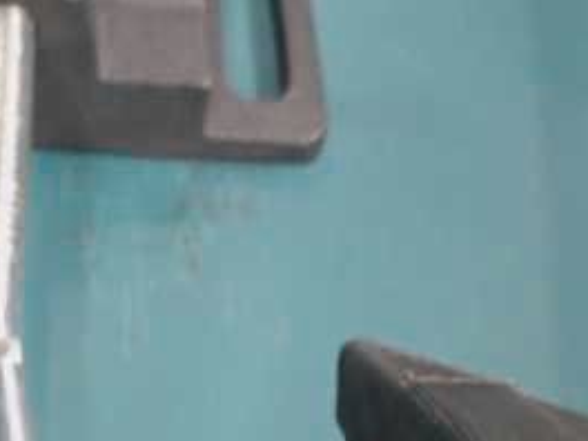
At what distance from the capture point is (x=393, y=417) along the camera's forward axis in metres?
0.147

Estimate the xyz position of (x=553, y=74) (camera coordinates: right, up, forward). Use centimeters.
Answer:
(7.1, 4.0, 40.4)

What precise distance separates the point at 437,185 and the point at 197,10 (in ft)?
0.250

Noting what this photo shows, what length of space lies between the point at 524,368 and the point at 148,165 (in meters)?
0.102

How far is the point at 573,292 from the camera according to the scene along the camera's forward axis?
0.357 meters

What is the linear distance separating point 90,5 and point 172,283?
0.220 feet

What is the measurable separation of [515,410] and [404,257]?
0.723 feet

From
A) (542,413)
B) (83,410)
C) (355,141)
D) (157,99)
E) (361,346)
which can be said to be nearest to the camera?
(542,413)

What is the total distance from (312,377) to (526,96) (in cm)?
11.5

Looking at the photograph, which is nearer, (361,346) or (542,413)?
(542,413)

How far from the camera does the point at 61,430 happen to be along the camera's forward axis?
30.1cm

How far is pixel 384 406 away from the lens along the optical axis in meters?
0.149

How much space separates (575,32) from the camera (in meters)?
0.416

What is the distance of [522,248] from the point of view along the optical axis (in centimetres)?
36.2

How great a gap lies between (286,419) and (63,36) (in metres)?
0.099

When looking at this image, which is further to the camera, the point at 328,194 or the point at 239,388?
the point at 328,194

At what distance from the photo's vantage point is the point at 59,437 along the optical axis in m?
0.300

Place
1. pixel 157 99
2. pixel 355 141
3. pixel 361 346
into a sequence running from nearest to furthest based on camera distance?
pixel 361 346
pixel 157 99
pixel 355 141

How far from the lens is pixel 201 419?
1.021 feet

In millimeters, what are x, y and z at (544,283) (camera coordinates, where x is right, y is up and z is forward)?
(61, -16, 357)

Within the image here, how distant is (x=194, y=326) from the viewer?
0.326 metres

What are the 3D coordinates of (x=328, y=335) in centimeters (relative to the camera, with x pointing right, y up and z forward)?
(0.8, -2.7, 33.3)

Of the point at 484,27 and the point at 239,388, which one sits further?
the point at 484,27
